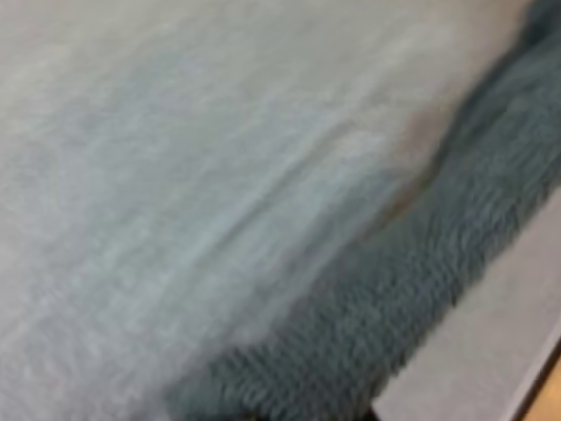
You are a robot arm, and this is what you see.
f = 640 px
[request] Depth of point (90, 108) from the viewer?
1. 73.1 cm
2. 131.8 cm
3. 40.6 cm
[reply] 3
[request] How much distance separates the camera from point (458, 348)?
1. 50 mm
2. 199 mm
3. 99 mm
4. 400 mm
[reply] 4
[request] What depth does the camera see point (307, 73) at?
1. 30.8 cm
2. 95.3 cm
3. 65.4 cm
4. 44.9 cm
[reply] 4
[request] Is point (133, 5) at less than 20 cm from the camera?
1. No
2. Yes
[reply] 1
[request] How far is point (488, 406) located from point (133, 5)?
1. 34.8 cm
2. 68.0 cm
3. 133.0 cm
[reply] 1
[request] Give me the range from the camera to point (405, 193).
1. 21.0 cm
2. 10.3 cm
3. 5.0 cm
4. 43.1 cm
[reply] 4
